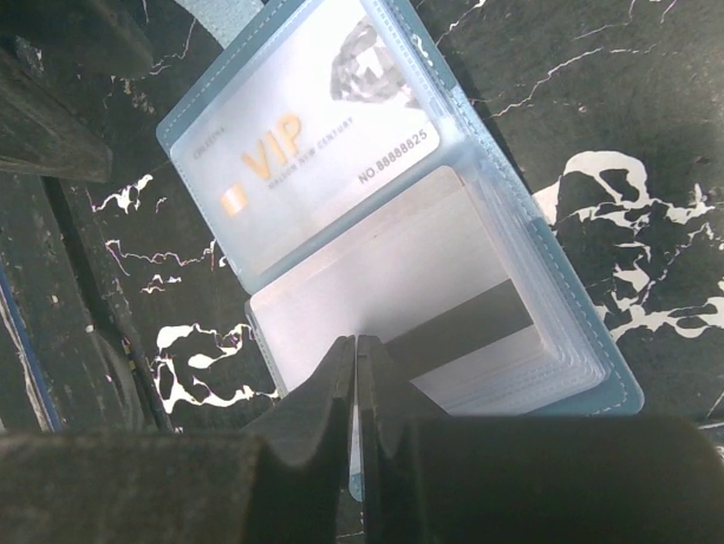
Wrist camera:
Which is nearer to the camera, would you say: the point at column 18, row 182 or the point at column 340, row 138?
A) the point at column 18, row 182
B) the point at column 340, row 138
B) the point at column 340, row 138

how far the point at column 334, row 130 from the point at column 71, row 219
A) 66 cm
B) 27 cm
C) 42 cm
D) 17 cm
D) 17 cm

Roughly how far is the point at column 18, row 182 from the point at column 415, row 342 in the actual scene?
A) 15 cm
B) 24 cm
B) 24 cm

Is the point at column 334, row 130 set back farther from the camera than the point at column 647, row 112?
A) Yes
B) No
A) Yes

does the point at column 415, row 342 sit closer to the lens than the point at column 71, row 219 does
A) No
B) Yes
B) Yes

Can you estimate how far the point at column 647, row 112 is from the point at column 723, row 51? Measure in centimeters. A rough figure will do.
2 cm.

For this image, determine the depth of the point at column 723, row 51.
A) 6 cm
B) 12 cm
B) 12 cm

